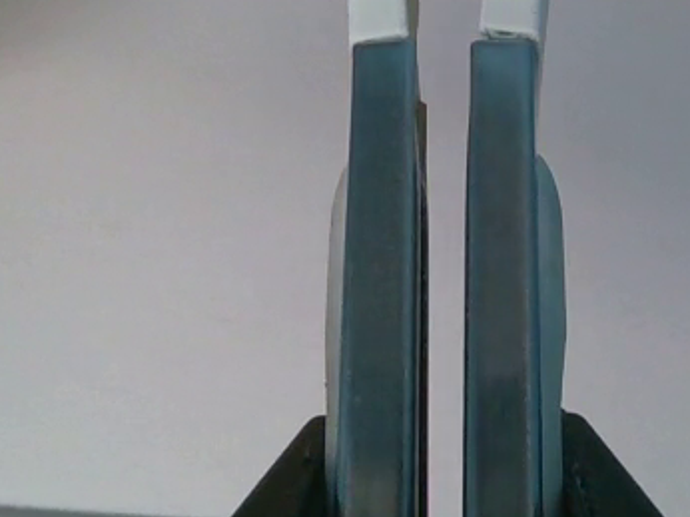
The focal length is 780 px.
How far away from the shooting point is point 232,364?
34.1 cm

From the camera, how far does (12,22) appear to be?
14.92 inches

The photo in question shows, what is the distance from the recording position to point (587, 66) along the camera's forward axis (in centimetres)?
34.9

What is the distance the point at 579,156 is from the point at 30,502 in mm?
272

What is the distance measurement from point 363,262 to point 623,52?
31.1 centimetres

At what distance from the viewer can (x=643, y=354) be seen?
12.81 inches

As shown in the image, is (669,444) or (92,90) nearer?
(669,444)

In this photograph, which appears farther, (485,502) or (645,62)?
(645,62)

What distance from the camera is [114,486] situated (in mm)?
338

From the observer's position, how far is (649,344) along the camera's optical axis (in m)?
0.326

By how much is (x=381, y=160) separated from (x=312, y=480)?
3.3 cm

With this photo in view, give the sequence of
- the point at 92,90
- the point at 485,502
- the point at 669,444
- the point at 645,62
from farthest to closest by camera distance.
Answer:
the point at 92,90
the point at 645,62
the point at 669,444
the point at 485,502

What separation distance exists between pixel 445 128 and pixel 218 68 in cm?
10.9

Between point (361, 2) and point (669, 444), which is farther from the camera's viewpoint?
point (669, 444)

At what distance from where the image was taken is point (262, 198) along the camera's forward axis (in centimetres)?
35.2

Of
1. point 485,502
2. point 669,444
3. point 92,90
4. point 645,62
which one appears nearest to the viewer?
point 485,502

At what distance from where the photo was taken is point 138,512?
0.335m

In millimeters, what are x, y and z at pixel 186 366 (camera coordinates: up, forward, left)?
(-44, 343, 66)

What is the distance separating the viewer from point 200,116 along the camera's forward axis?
36.2 centimetres

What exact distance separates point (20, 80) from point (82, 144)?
1.76 inches

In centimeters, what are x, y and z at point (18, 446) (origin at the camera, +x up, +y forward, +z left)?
(-7.6, 34.4, 13.3)

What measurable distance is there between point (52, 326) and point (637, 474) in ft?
0.830

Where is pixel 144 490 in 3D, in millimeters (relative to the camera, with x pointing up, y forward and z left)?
(-93, 336, 80)
